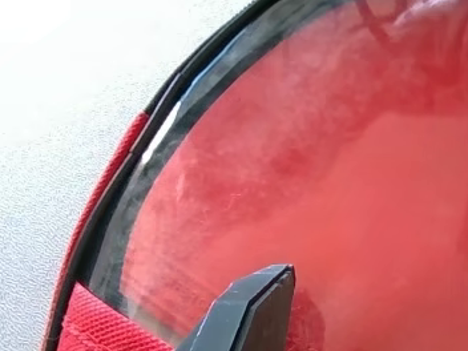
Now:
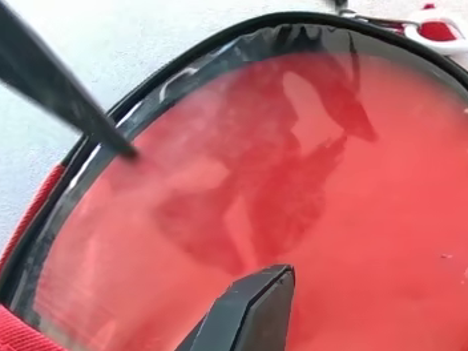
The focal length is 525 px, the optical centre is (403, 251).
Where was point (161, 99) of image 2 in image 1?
[265, 30]
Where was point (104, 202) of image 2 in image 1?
[197, 158]
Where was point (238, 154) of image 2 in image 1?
[358, 99]
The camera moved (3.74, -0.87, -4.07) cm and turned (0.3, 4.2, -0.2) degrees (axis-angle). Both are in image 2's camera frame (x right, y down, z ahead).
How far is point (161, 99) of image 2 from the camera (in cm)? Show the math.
Same point in image 1: (265, 30)
Lens distortion: small
Without the rotation = (265, 30) rotated by (-0.3, -4.2, 0.2) degrees = (224, 28)
Parallax in y = 28 − 99 = -71 px
Pixels from centre = 28 − 251 = -223 px
Depth = (focal length × move down − pixels from centre × move ahead) ÷ parallax = (525 × (-0.87) − (-223) × (-4.07)) ÷ (-71) = (-456.75 − 907.61) ÷ (-71) = -1364.36 ÷ (-71) = 19.2 cm
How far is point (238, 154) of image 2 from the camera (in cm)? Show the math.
Same point in image 1: (358, 99)
Lens distortion: small
Without the rotation = (358, 99) rotated by (-0.3, -4.2, 0.2) degrees = (320, 100)
Parallax in x = 320 − 238 = 82 px
Pixels from centre = 320 − 403 = -83 px
Depth = (focal length × move right − pixels from centre × move ahead) ÷ parallax = (525 × 3.74 − (-83) × (-4.07)) ÷ 82 = (1963.5 − 337.81) ÷ 82 = 1625.69 ÷ 82 = 19.8 cm
